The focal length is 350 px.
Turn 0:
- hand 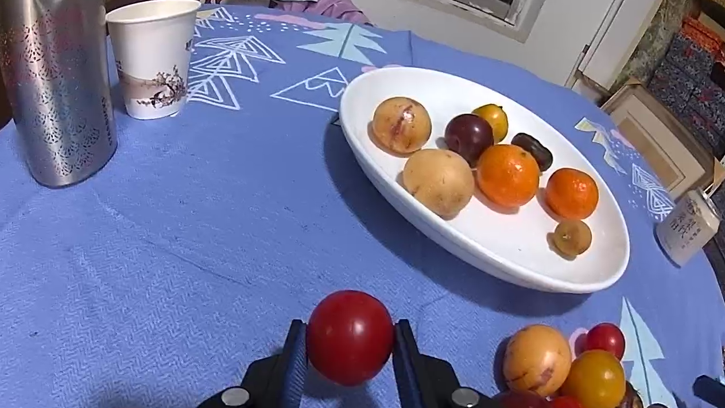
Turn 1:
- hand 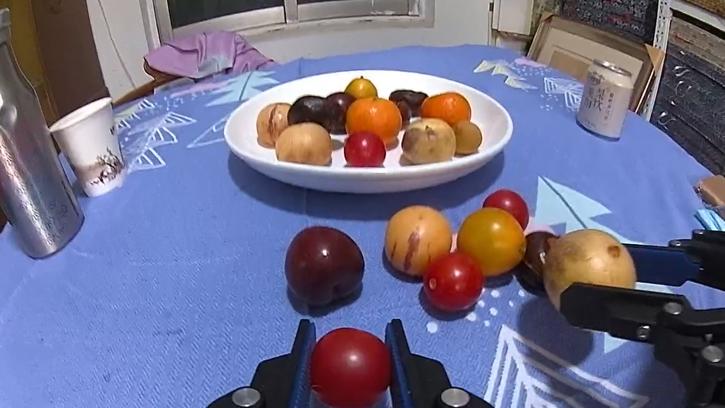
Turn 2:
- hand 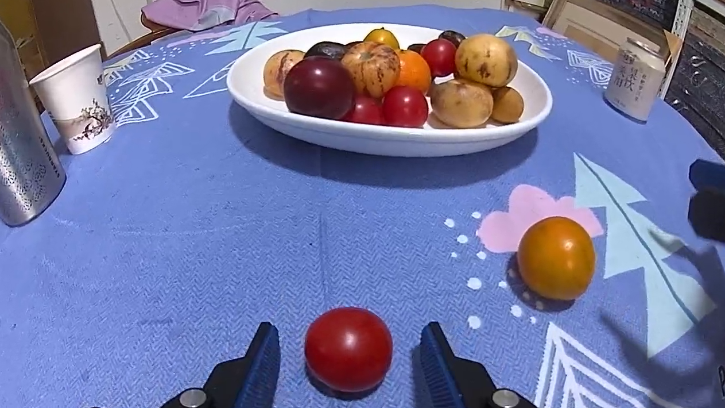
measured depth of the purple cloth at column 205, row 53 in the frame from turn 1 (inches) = 36.9
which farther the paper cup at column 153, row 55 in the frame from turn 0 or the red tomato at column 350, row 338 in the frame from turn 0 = paper cup
